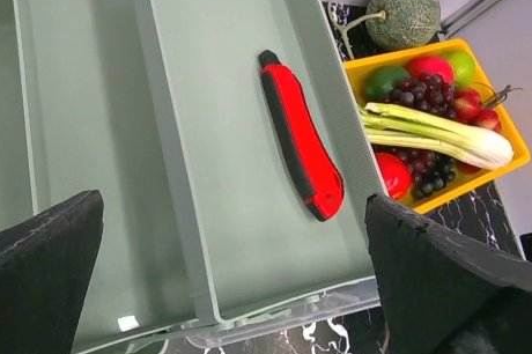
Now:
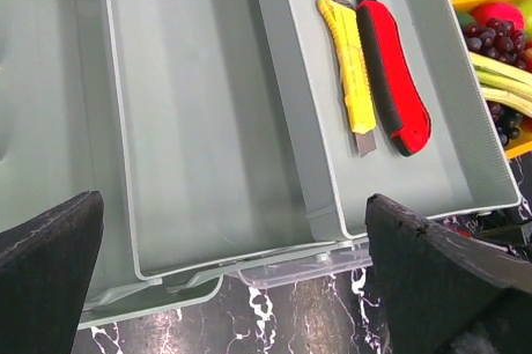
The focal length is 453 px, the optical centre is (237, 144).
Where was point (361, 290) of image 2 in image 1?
[312, 336]
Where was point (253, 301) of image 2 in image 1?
out of view
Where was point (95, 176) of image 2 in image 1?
hidden
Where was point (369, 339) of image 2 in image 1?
out of view
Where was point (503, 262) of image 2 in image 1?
on the gripper
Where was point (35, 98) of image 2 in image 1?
out of view
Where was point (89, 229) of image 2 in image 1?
on the gripper
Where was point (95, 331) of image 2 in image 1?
out of view
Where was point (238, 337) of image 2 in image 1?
out of view
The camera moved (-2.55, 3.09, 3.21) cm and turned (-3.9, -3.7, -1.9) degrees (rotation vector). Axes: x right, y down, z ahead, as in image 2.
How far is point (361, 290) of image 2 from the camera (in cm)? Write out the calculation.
Same point in image 1: (312, 336)
Lens distortion: small
With the camera's turn undone = (312, 336) rotated by (3.9, 3.7, 1.9) degrees = (334, 305)
Shift in x = 334 - 361 = -27 px
Pixels from centre = 334 - 237 = 97 px
Depth = (focal length * move right - pixels from centre * move ahead) / shift = (453 * (-2.55) - 97 * 3.21) / (-27) = (-1155.15 - 311.37) / (-27) = -1466.52 / (-27) = 54.3 cm
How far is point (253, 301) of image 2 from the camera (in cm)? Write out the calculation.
Same point in image 1: out of view, so can't triangulate
Depth ≈ 48.9 cm
